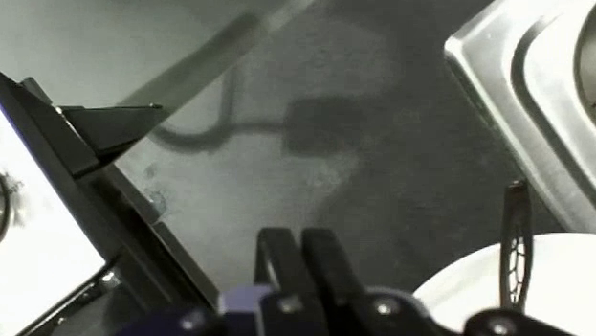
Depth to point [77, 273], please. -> about 314 mm
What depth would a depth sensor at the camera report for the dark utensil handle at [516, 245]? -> about 325 mm
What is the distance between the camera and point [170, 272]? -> about 389 mm
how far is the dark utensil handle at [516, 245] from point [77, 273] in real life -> about 196 mm
